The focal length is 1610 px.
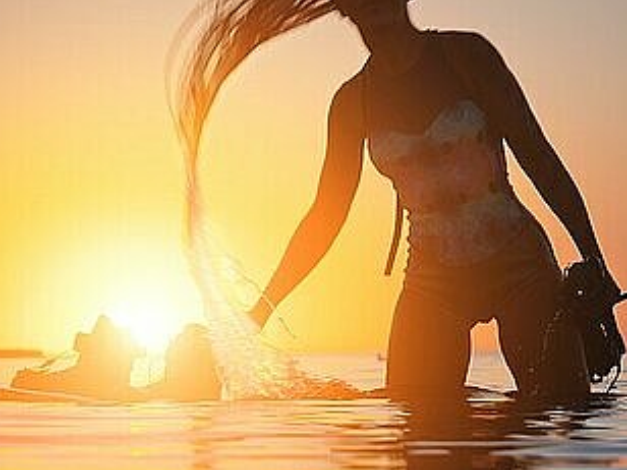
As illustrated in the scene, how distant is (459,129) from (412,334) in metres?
1.32

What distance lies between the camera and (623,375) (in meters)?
23.3

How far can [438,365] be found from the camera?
9.79 m

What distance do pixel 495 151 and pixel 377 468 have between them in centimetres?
416

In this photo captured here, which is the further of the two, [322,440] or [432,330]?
[432,330]

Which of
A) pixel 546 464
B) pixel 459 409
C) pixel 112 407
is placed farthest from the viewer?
pixel 112 407

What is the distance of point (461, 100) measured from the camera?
939 centimetres

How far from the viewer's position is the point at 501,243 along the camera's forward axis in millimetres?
9448

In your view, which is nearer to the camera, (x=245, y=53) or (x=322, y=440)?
(x=322, y=440)

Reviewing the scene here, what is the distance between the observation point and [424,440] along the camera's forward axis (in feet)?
22.7

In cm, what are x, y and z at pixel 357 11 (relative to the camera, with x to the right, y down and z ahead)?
(26, -134, 958)

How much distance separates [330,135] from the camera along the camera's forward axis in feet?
32.9

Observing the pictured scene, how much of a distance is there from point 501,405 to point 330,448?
9.47 feet

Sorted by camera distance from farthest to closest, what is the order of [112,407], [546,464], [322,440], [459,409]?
[112,407] > [459,409] > [322,440] > [546,464]

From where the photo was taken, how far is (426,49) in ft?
31.3

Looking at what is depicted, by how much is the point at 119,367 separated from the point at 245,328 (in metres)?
1.87

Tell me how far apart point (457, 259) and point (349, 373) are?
2486 cm

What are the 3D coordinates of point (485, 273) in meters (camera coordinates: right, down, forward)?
(1.02, 0.23, 9.49)

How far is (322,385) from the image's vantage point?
11.6 m

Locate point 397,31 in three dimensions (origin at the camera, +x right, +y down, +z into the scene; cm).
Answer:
(51, -122, 957)

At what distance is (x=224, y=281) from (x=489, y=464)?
4.81m

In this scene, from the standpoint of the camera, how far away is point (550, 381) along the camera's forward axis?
9.57 metres
